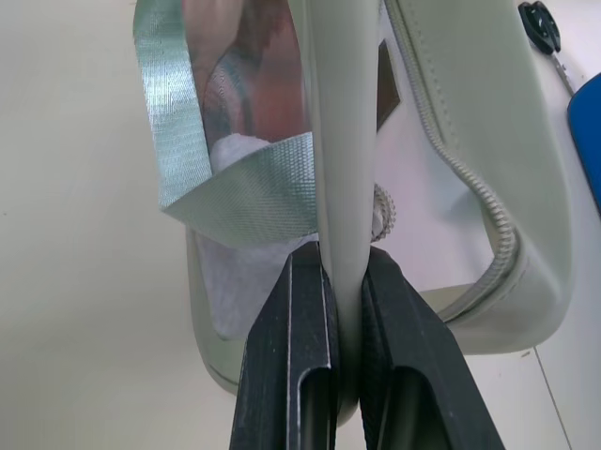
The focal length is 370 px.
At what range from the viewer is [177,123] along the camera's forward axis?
0.517 feet

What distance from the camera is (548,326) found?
0.09 meters

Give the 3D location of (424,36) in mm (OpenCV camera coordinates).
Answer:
(35, -51, 100)

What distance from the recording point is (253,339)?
6.2 cm

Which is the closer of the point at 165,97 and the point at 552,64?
the point at 165,97

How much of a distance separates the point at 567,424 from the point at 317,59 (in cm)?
34.2

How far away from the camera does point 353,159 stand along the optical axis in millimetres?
68

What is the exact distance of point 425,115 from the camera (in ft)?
0.32

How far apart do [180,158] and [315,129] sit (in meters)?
0.10

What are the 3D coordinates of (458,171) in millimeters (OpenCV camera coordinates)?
(40, -13, 90)

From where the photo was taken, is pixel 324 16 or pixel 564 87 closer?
pixel 324 16

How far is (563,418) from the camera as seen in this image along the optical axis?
0.28m

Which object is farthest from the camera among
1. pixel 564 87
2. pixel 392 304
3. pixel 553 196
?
pixel 564 87

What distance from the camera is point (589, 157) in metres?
0.37

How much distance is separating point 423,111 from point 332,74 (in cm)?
4.2

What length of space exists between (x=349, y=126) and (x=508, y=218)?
44 mm

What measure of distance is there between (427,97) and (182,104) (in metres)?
0.11

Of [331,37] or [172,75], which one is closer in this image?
[331,37]

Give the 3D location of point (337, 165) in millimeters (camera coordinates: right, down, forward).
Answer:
(8, -11, 68)

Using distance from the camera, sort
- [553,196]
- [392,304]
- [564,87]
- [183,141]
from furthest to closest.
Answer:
[564,87], [183,141], [553,196], [392,304]

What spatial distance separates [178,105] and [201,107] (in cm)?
1.3

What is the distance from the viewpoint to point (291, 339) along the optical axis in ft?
0.20

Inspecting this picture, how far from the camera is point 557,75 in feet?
1.36
